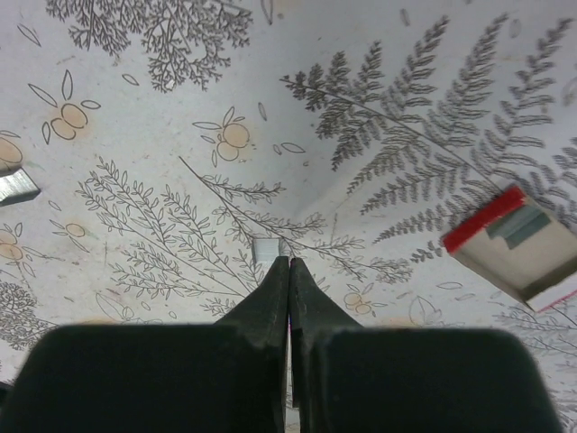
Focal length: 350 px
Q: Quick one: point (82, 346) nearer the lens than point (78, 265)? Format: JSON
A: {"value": true}
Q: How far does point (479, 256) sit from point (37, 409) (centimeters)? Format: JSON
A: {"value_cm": 17.5}
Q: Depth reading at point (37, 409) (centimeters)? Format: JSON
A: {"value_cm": 3.0}
